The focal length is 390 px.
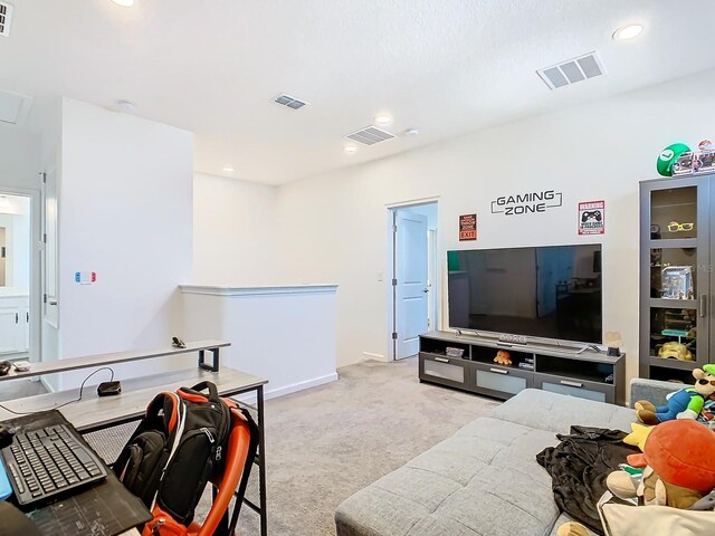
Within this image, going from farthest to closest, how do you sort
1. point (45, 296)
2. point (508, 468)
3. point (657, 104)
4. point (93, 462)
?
point (45, 296), point (657, 104), point (508, 468), point (93, 462)

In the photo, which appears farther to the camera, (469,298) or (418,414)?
(469,298)

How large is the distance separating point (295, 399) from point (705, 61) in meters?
4.28

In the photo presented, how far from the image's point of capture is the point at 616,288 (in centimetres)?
340

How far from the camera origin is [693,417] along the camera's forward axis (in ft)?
5.45

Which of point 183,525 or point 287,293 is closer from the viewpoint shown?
point 183,525

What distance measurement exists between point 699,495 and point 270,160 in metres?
5.20

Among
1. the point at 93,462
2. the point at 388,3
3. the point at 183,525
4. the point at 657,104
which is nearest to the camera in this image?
the point at 93,462

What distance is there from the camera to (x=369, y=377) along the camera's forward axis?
14.5 feet

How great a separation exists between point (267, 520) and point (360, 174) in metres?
4.44

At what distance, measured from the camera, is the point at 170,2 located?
2.23m

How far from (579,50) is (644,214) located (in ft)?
4.28

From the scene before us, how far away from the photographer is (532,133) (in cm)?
389

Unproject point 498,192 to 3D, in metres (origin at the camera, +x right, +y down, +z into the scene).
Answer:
(1.50, -0.80, 4.12)

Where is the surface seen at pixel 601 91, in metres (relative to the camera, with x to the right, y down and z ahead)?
(2.08, -1.51, 3.32)

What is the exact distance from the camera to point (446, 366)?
3990 millimetres

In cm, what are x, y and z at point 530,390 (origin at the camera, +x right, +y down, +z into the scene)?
(115, 81, 259)

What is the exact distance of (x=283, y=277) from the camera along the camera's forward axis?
669cm

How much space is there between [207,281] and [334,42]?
14.4ft

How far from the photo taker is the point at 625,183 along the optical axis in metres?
3.36

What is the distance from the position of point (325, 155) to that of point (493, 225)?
2338 millimetres

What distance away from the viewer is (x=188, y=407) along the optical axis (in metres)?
1.29
